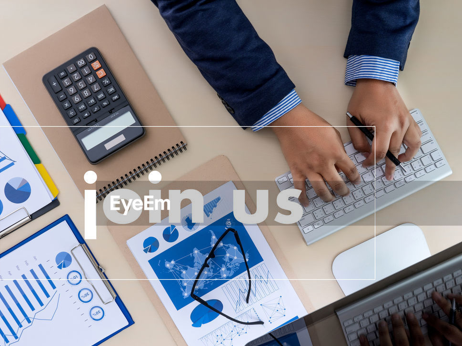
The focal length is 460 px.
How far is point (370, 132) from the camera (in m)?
0.768
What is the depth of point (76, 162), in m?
0.798
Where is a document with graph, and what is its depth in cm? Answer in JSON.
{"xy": [21, 316], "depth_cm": 81.5}
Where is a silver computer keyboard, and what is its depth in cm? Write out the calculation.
Position in the image: (370, 188)
Endpoints: (297, 223), (441, 152)
Span in the image = sqrt((441 - 297)^2 + (223 - 152)^2) = 161 px
Real span: about 26.8 cm
Depth = focal length * real span / span in the image = 460 * 26.8 / 161 = 76.6 cm
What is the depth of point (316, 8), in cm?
78.9
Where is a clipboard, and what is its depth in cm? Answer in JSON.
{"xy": [204, 186], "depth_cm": 80.4}
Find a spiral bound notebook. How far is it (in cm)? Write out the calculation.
Position in the image: (129, 82)
Endpoints: (49, 36), (149, 170)
Span in the image = sqrt((149 - 49)^2 + (170 - 36)^2) = 167 px
Real span: about 28.6 cm
Depth = focal length * real span / span in the image = 460 * 28.6 / 167 = 78.8 cm
